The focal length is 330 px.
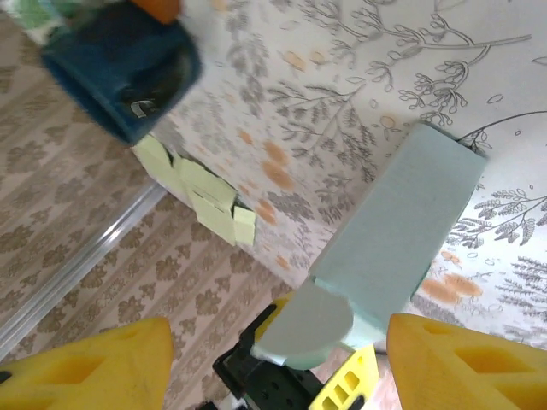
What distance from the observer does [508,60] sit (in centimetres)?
12.7

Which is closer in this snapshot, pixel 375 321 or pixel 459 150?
pixel 375 321

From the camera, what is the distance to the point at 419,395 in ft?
0.246

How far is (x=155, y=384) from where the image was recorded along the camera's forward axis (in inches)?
3.23

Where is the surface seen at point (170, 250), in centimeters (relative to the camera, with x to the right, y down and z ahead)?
(-28.6, 12.5, 90.4)

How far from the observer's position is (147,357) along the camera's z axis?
0.077m

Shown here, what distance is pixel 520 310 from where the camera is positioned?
0.255 meters

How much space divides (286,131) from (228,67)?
0.066m

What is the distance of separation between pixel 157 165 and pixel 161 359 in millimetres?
579

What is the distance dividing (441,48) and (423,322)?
11.7cm

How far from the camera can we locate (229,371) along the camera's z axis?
257 millimetres

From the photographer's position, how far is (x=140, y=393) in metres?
0.074

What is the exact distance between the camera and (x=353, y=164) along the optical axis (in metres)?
0.248

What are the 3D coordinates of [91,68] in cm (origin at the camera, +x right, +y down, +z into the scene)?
(-12.1, -8.9, 21.7)

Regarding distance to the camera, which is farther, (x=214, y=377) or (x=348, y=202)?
(x=214, y=377)

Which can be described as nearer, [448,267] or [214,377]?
[448,267]

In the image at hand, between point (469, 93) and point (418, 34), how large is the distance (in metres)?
0.035

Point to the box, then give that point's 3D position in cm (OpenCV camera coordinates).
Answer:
[405,227], at (5.8, 1.0, 14.9)
